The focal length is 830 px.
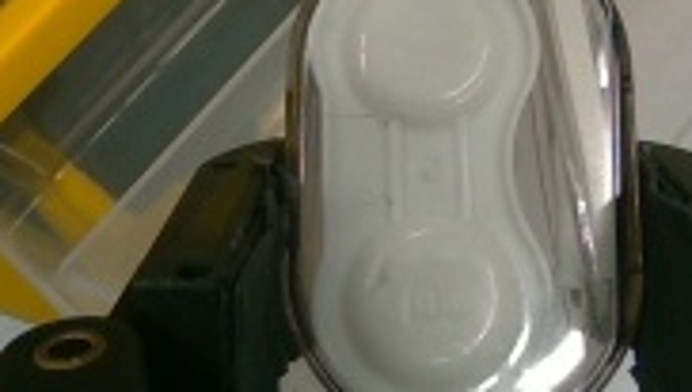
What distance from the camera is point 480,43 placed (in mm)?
80

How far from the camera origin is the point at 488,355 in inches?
3.11

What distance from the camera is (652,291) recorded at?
0.290 feet

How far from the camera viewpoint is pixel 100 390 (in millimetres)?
65

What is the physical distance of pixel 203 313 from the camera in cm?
7.3

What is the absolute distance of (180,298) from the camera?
73mm

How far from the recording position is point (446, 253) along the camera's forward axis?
0.261 ft
